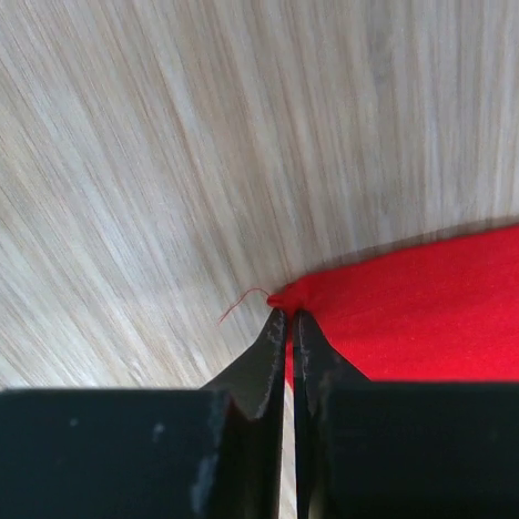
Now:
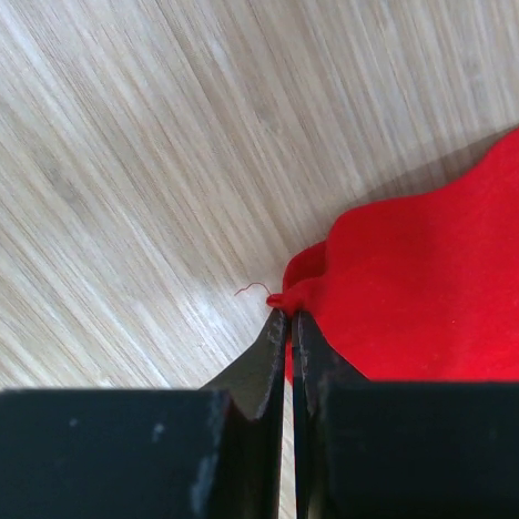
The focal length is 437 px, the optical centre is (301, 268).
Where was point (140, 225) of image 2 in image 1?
[437, 130]
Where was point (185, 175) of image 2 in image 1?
[516, 83]
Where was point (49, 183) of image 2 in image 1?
[367, 49]
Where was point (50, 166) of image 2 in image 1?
[379, 27]
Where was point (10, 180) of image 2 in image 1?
[324, 31]
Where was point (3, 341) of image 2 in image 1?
[222, 231]
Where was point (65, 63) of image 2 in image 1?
out of view
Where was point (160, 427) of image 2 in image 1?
on the gripper
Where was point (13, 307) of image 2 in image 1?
[251, 194]
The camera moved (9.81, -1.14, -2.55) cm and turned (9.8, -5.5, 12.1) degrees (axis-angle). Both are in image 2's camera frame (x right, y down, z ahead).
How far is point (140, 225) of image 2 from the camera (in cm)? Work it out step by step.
Match in image 1: (437, 130)
Lens distortion: small
Without the rotation = (437, 130) rotated by (-9.8, 5.5, -12.1) degrees = (453, 176)
Shift in x = 453 - 140 = 313 px
Pixels from centre = 453 - 301 = 152 px
Depth = (focal length * move right - pixels from centre * move ahead) / shift = (437 * 9.81 - 152 * (-2.55)) / 313 = (4286.97 - (-387.6)) / 313 = 4674.57 / 313 = 14.9 cm
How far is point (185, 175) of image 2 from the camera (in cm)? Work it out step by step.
Match in image 1: (516, 83)
Lens distortion: small
Without the rotation = (516, 83) rotated by (-9.8, 5.5, -12.1) degrees = (518, 115)
Shift in x = 518 - 185 = 333 px
Pixels from centre = 518 - 301 = 217 px
Depth = (focal length * move right - pixels from centre * move ahead) / shift = (437 * 9.81 - 217 * (-2.55)) / 333 = (4286.97 - (-553.35)) / 333 = 4840.32 / 333 = 14.5 cm
